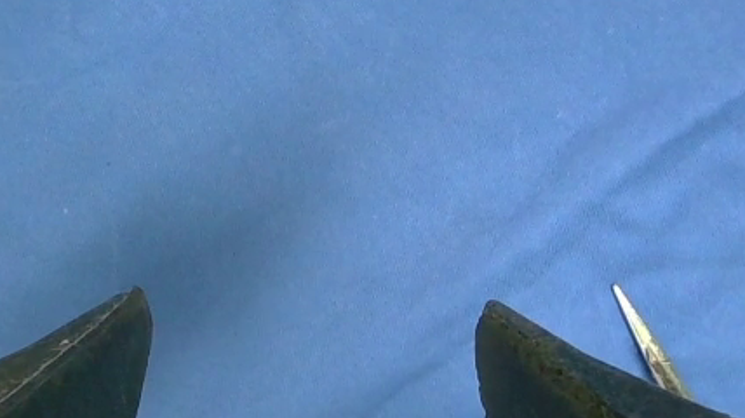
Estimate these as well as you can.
side-to-side offset of the blue cloth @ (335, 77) from fingertips
[centimeters] Answer: 0.7 centimetres right
If I'm looking through this camera, how far away is the blue cloth? [centimeters] Answer: 22.6 centimetres
